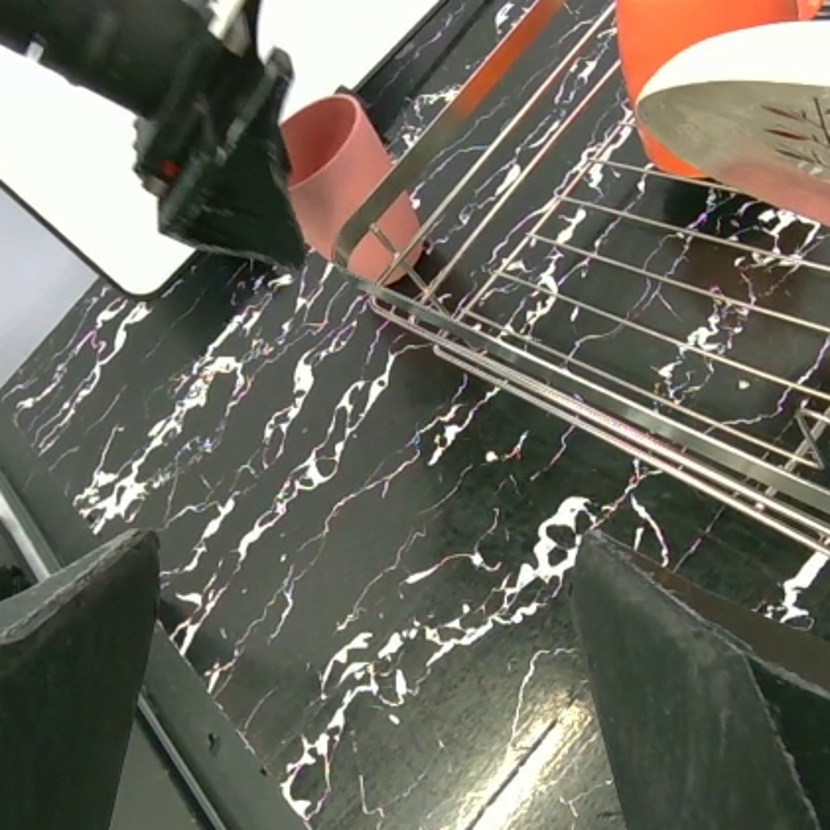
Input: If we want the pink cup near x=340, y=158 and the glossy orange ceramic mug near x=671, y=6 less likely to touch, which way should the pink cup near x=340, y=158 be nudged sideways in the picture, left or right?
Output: left
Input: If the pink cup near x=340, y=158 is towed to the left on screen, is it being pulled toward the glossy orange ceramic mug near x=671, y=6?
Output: no
